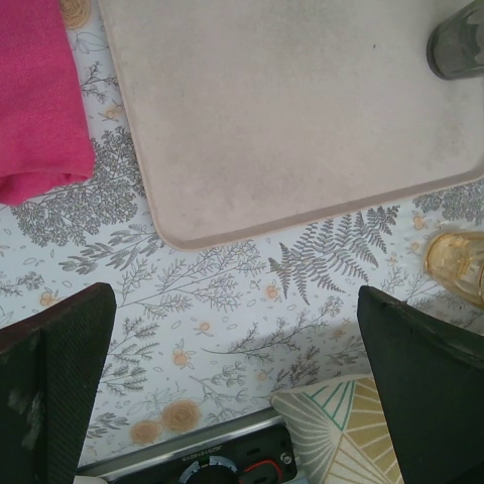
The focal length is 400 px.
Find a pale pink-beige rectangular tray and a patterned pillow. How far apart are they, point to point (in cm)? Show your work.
Pale pink-beige rectangular tray: at (280, 113), depth ≈ 38.1 cm
Patterned pillow: at (334, 417), depth ≈ 35.2 cm
Difference in the image plane ≈ 28.6 cm
Depth difference = 38.1 - 35.2 = 2.9 cm
Total distance = sqrt(difference in the image plane^2 + depth difference^2) = sqrt(28.6^2 + 2.9^2) = 28.7 cm
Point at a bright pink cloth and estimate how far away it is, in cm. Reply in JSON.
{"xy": [0, 135], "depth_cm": 29.6}
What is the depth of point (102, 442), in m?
0.41
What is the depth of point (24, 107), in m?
0.30
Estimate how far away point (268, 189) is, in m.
0.39
